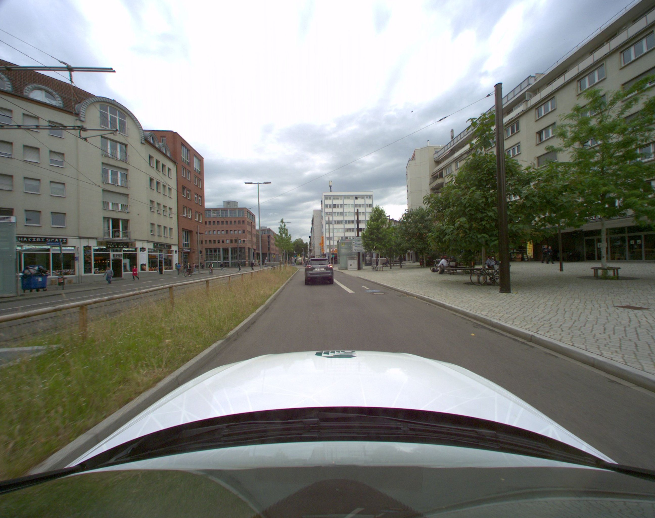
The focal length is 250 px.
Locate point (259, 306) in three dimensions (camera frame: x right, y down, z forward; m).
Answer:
(-2.27, 1.51, 7.70)

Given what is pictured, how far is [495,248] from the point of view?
10.0 metres

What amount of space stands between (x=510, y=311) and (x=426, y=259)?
96.5ft

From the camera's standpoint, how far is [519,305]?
6.86 meters

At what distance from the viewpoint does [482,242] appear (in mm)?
10744

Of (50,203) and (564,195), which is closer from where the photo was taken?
(564,195)

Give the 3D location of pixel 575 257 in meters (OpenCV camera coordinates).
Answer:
(23.26, -0.01, 23.46)

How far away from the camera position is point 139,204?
97.9 ft

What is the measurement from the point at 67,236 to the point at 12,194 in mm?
4827

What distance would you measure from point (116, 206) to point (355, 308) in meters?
33.4

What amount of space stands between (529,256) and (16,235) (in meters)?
43.8

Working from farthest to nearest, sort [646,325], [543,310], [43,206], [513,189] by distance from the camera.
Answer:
[43,206]
[513,189]
[543,310]
[646,325]

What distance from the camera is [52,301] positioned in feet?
39.1

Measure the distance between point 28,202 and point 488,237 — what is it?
1463 inches

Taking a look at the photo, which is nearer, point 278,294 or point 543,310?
point 543,310

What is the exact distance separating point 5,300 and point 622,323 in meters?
24.8

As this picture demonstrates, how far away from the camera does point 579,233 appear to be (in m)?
23.9

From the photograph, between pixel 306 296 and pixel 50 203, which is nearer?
pixel 306 296

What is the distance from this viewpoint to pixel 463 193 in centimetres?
1073

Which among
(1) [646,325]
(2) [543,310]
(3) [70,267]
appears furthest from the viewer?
(3) [70,267]

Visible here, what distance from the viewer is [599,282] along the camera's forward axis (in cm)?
1060

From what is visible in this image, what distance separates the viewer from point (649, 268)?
49.3 feet

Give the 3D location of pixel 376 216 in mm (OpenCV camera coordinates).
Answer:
(5330, -4859, 29461)
